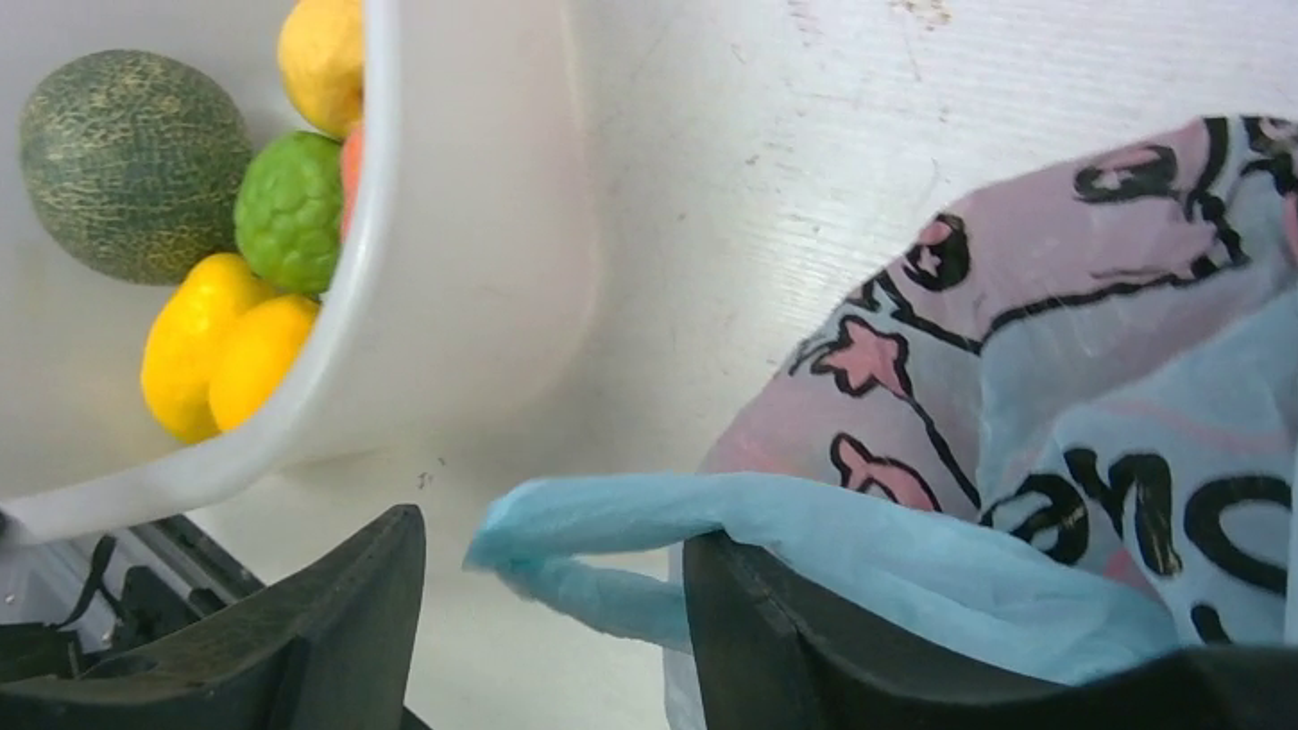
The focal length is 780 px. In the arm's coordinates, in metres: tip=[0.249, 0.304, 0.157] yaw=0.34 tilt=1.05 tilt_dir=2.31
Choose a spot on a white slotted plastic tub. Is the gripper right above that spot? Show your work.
White slotted plastic tub: at (459, 303)
Going straight down, the gripper lands at: (551, 523)
Gap right in the picture ≈ -0.078 m
Gap up in the picture ≈ 0.064 m
Picture right, in the arm's axes = (cos(yaw), sin(yaw)) = (cos(0.34), sin(0.34)) = (0.943, 0.333)
Picture up, in the arm's axes = (-sin(yaw), cos(yaw)) = (-0.333, 0.943)
Move = gap right × picture right + gap up × picture up = -0.078 × (0.943, 0.333) + 0.064 × (-0.333, 0.943) = (-0.095, 0.034) m
New position = tip + move = (0.249, 0.304) + (-0.095, 0.034) = (0.154, 0.338) m
Length of the move = √((-0.095)² + 0.034²) = 0.101 m
Lined up (within 0.02 m)? 0.101 ≥ 0.02, so no
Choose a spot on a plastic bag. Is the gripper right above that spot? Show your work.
Plastic bag: at (1060, 383)
Going straight down, the gripper lands at: (551, 523)
Gap right in the picture ≈ 0.082 m
Gap up in the picture ≈ 0.030 m
Picture right, in the arm's axes = (cos(yaw), sin(yaw)) = (cos(0.34), sin(0.34)) = (0.943, 0.333)
Picture up, in the arm's axes = (-sin(yaw), cos(yaw)) = (-0.333, 0.943)
Move = gap right × picture right + gap up × picture up = 0.082 × (0.943, 0.333) + 0.030 × (-0.333, 0.943) = (0.067, 0.056) m
New position = tip + move = (0.249, 0.304) + (0.067, 0.056) = (0.316, 0.360) m
Length of the move = √(0.067² + 0.056²) = 0.087 m
Lined up (within 0.02 m)? 0.087 ≥ 0.02, so no
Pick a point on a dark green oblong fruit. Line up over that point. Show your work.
Dark green oblong fruit: at (133, 126)
Going straight down, the gripper lands at: (551, 523)
Gap right in the picture ≈ -0.285 m
Gap up in the picture ≈ 0.174 m
Picture right, in the arm's axes = (cos(yaw), sin(yaw)) = (cos(0.34), sin(0.34)) = (0.943, 0.333)
Picture up, in the arm's axes = (-sin(yaw), cos(yaw)) = (-0.333, 0.943)
Move = gap right × picture right + gap up × picture up = -0.285 × (0.943, 0.333) + 0.174 × (-0.333, 0.943) = (-0.327, 0.069) m
New position = tip + move = (0.249, 0.304) + (-0.327, 0.069) = (-0.078, 0.373) m
Length of the move = √((-0.327)² + 0.069²) = 0.334 m
Lined up already (within 0.02 m)? 0.334 ≥ 0.02, so no
